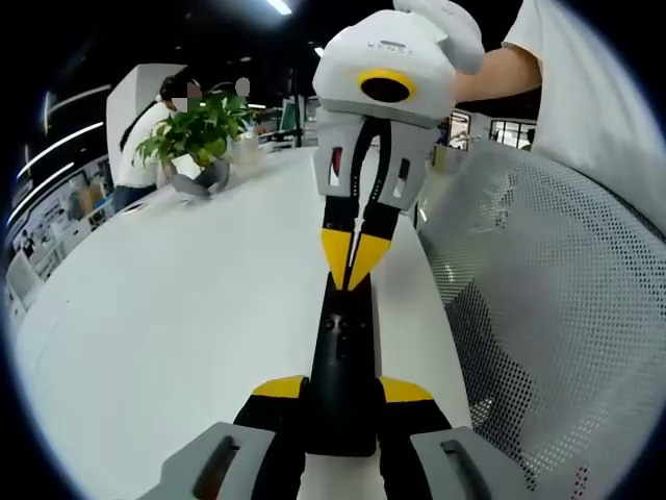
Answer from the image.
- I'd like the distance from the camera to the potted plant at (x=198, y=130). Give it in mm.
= 394
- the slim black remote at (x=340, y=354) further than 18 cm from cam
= nope
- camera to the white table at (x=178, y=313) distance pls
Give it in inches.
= 6.5
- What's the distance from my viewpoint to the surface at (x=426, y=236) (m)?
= 0.279
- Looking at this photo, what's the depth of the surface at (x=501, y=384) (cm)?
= 13.6
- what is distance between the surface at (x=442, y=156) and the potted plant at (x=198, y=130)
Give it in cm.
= 491.2
